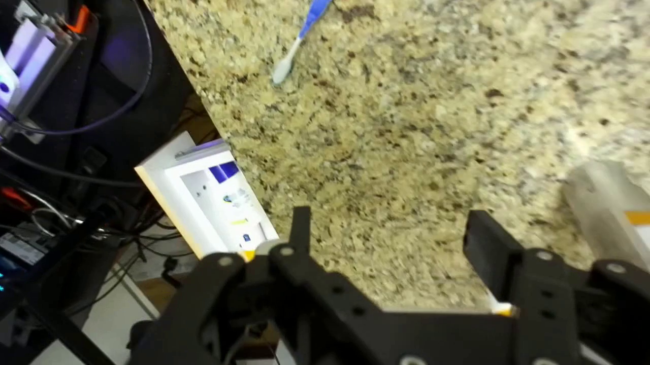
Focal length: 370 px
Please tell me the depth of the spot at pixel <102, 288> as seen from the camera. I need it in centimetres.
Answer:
Approximately 82.1 cm.
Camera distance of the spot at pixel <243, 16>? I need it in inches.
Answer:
Roughly 12.9 in.
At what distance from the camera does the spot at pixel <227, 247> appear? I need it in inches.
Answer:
Roughly 24.3 in from the viewpoint.
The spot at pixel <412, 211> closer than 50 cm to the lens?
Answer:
Yes
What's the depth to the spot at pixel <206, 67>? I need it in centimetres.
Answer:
Roughly 36.4 cm.
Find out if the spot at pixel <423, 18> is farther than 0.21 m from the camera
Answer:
Yes
